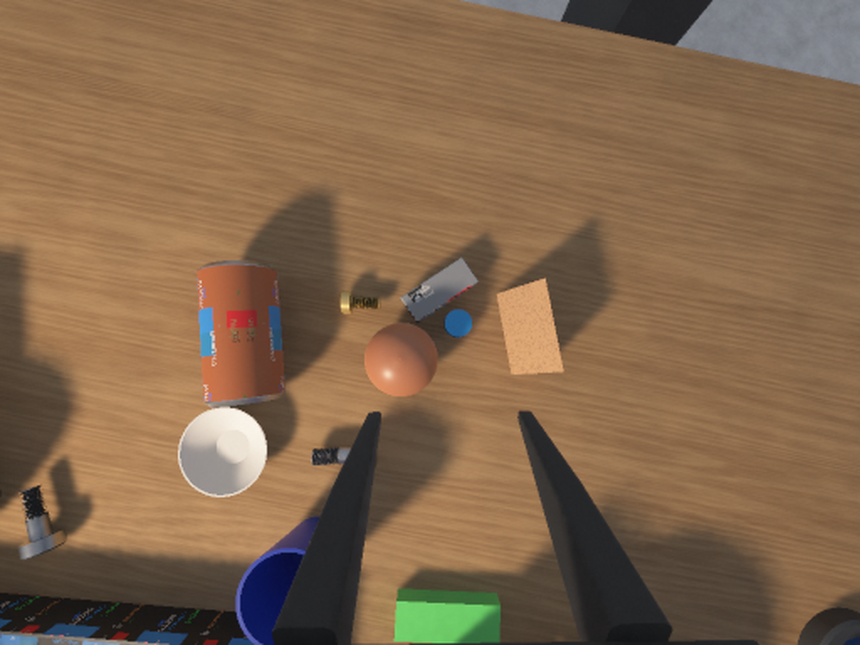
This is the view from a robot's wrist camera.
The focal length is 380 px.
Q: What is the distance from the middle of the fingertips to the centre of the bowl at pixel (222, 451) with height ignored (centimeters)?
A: 20
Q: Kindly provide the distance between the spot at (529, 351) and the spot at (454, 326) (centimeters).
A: 7
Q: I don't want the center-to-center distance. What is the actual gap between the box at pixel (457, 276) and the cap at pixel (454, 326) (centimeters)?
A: 1
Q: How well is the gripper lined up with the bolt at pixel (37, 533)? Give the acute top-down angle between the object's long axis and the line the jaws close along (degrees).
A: 72
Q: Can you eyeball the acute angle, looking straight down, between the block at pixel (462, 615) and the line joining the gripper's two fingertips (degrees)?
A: 4
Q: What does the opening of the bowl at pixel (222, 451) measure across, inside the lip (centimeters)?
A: 8
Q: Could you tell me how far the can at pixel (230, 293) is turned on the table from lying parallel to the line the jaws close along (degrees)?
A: 85
